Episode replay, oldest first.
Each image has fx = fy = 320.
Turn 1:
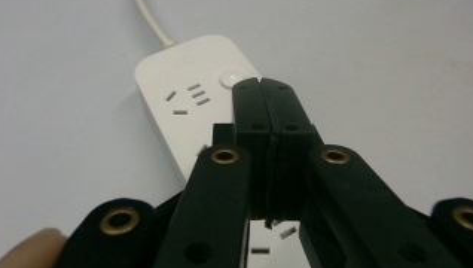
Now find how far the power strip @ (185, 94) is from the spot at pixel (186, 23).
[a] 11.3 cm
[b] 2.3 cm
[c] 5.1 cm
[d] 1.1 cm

a

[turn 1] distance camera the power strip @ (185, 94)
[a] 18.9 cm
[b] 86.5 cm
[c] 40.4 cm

a

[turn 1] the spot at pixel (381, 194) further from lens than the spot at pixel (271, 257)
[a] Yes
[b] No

b

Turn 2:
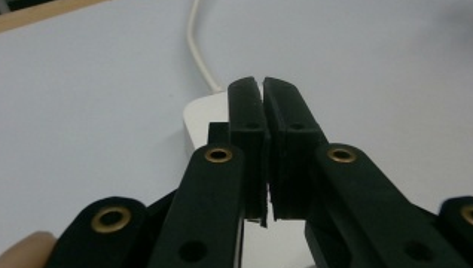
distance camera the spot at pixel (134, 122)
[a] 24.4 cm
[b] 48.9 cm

a

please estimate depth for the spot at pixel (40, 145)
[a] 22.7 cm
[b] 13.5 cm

a

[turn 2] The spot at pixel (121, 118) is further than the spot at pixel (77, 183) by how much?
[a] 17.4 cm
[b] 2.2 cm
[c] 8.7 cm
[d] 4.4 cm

d

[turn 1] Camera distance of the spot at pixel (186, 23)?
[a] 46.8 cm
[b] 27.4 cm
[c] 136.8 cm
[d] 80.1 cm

b

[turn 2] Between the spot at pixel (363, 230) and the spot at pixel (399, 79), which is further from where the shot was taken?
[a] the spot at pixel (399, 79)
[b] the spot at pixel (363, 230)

a

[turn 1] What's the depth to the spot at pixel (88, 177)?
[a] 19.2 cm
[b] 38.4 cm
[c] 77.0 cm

a

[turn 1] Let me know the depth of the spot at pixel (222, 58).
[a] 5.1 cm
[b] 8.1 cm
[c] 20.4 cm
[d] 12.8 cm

c

